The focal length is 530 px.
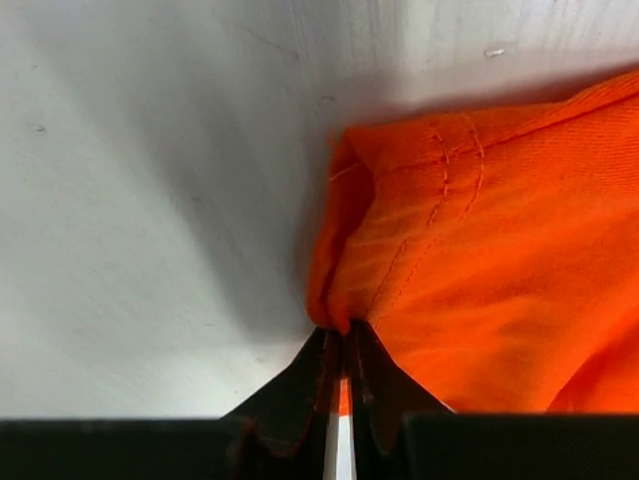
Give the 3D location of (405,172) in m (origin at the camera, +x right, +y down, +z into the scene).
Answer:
(0.015, -0.011, 0.089)

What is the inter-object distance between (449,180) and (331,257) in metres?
0.030

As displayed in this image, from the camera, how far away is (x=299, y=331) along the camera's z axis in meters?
0.144

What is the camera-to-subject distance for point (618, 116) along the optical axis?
0.285 feet

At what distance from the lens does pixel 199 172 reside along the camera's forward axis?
0.090 m

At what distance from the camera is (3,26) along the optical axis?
0.215 ft

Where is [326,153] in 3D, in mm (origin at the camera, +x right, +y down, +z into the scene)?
(1, -15, 91)

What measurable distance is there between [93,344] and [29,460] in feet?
0.356

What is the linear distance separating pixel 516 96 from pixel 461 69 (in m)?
0.012

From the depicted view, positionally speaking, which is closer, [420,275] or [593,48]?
[593,48]

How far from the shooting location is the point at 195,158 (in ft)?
0.287

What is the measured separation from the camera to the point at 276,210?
101 mm

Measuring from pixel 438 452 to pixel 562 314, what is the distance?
118 mm

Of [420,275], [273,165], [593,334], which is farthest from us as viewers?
[593,334]

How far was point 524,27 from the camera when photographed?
76 millimetres

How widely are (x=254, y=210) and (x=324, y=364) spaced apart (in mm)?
34

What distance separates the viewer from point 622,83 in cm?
8.2

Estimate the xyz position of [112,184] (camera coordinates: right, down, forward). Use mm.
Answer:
(-34, -9, 89)

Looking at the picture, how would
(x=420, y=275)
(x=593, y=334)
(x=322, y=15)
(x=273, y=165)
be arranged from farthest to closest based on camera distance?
(x=593, y=334)
(x=420, y=275)
(x=273, y=165)
(x=322, y=15)

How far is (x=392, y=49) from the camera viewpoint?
0.076 meters

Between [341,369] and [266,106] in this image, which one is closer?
[266,106]

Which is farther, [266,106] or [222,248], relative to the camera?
[222,248]

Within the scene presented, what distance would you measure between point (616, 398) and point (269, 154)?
6.18 inches
